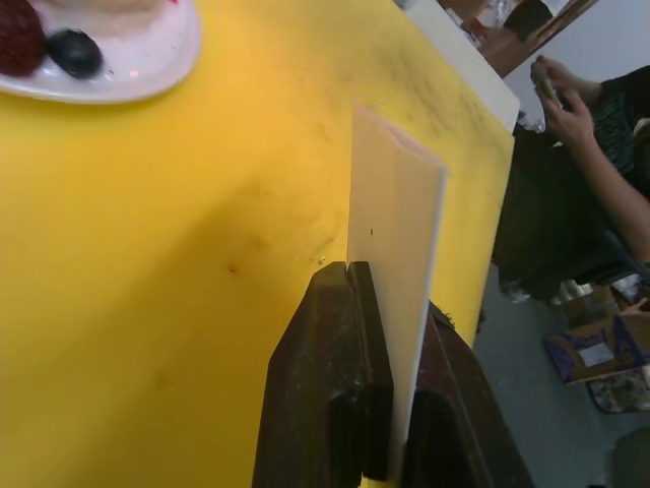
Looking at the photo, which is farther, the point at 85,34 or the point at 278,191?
the point at 278,191

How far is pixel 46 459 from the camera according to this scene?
8.2 cm

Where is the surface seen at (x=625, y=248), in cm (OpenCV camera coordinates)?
(62.2, 0.8, 82.4)

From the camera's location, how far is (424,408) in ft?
0.195

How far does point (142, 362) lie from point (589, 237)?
96.6 cm

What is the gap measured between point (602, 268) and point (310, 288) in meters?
0.986

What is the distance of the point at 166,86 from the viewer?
14.1cm

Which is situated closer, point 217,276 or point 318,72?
point 217,276

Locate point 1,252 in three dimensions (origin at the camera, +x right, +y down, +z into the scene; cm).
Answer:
(-7.7, 0.2, 9.4)

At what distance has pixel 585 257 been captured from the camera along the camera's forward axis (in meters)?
0.866

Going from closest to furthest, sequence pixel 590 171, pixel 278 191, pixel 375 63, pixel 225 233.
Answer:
pixel 225 233, pixel 278 191, pixel 375 63, pixel 590 171

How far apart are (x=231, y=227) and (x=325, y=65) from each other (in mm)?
149

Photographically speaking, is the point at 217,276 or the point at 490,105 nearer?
the point at 217,276

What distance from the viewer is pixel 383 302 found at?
69 millimetres

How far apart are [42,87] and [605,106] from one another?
1.129 meters

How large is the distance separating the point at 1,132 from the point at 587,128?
0.975 metres

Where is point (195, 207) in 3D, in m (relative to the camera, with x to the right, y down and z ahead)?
(-0.044, -0.012, 0.133)

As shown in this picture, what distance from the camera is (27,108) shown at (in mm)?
115

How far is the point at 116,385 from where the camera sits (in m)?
0.096

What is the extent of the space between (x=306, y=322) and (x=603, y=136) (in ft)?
3.486

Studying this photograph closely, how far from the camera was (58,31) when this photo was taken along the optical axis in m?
0.114

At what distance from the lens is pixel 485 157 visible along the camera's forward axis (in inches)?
13.24

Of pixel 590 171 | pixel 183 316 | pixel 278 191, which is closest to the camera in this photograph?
pixel 183 316
